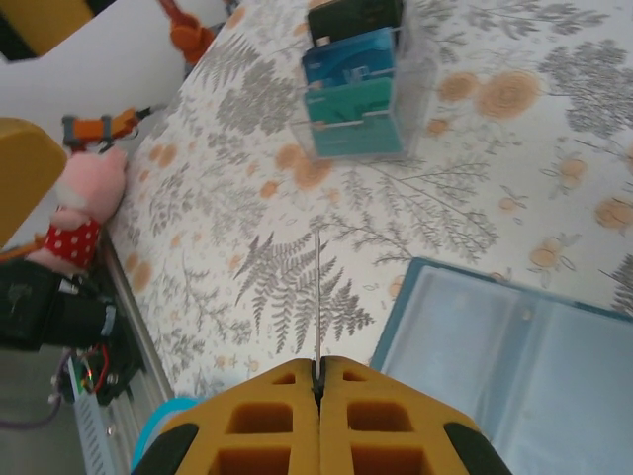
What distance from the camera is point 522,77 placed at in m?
0.283

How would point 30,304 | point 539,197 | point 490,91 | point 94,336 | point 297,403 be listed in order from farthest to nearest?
point 94,336
point 30,304
point 490,91
point 539,197
point 297,403

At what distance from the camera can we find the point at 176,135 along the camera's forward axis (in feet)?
1.860

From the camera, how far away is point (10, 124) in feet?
0.310

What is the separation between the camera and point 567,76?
264 millimetres

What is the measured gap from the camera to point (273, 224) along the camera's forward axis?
0.379 m

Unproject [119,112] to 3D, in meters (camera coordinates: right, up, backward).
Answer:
(-0.340, 0.213, -0.662)

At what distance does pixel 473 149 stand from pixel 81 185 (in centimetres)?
49.8

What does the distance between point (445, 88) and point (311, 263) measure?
7.21 inches

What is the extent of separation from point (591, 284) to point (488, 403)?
87 mm

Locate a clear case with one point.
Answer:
(358, 89)

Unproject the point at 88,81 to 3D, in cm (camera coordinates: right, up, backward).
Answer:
(-36.4, 24.7, -61.4)

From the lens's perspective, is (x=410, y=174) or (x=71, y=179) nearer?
(x=410, y=174)

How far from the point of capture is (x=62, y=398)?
0.485 metres

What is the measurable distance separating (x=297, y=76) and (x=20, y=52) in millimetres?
308

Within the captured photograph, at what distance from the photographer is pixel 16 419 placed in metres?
0.527

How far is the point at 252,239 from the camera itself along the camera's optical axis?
38.9 centimetres

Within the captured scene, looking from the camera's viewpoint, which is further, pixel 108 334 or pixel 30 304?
pixel 108 334
